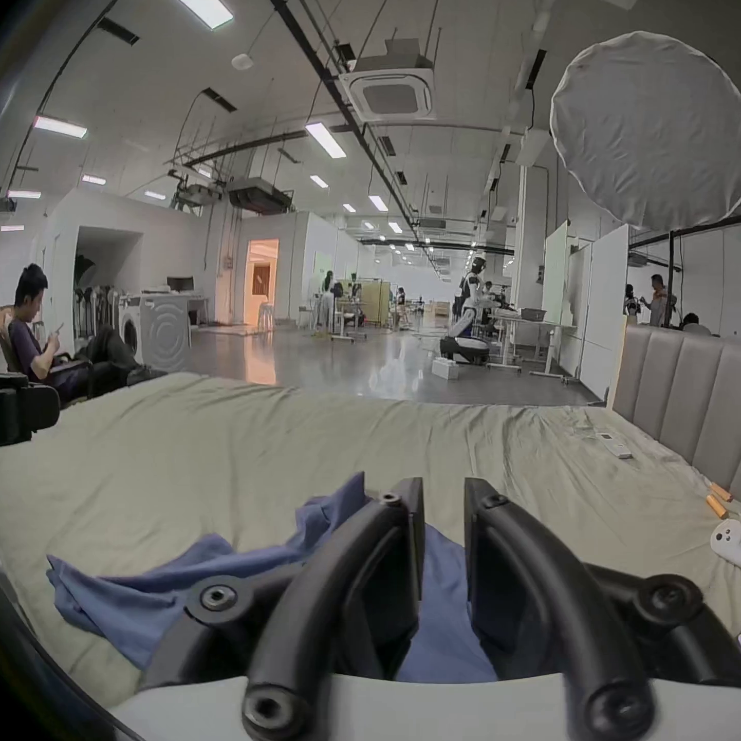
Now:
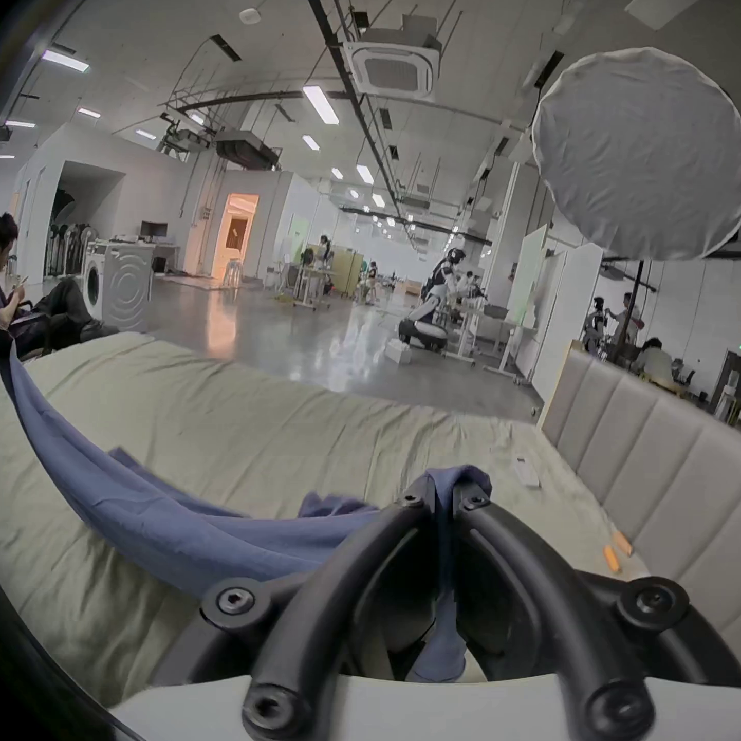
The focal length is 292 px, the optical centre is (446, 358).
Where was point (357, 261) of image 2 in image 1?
[384, 290]
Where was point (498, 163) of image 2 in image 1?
[505, 171]
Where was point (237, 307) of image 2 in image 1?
[274, 349]
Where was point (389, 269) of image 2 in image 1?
[415, 294]
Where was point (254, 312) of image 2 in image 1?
[292, 351]
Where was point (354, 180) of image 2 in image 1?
[368, 211]
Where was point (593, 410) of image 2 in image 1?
[663, 376]
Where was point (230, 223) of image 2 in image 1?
[253, 271]
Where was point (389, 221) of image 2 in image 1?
[408, 246]
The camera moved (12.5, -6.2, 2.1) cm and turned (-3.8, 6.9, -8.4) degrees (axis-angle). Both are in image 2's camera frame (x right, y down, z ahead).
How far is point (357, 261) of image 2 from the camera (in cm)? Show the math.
In image 1: (384, 290)
Lens distortion: small
Without the rotation = (384, 290) rotated by (3.8, -6.9, 8.4) degrees = (357, 255)
Shift in y = 255 - 261 = -6 px, too small to triangulate
Estimated depth ≈ 665.6 cm
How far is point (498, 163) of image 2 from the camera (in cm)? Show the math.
In image 1: (505, 171)
Lens distortion: too large to triangulate
Estimated depth ≈ 577.5 cm
